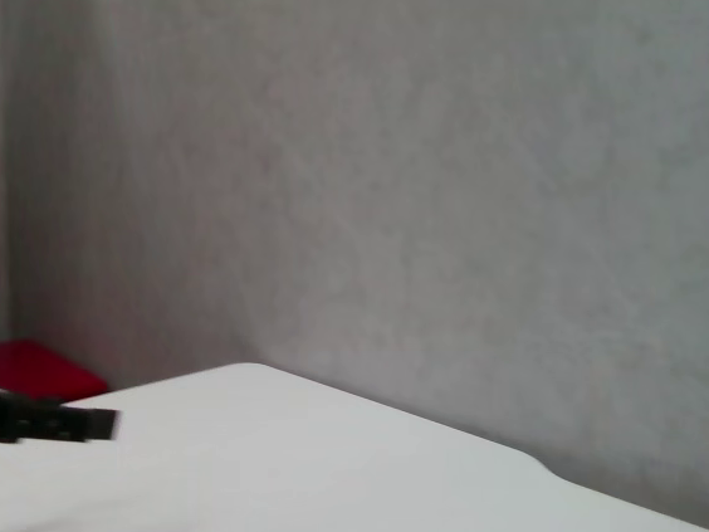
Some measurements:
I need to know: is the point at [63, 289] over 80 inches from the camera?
no
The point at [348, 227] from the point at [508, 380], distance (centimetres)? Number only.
22.2
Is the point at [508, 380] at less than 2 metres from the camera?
yes
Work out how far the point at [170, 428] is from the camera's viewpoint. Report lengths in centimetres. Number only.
69.3
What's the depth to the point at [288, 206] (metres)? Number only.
0.821
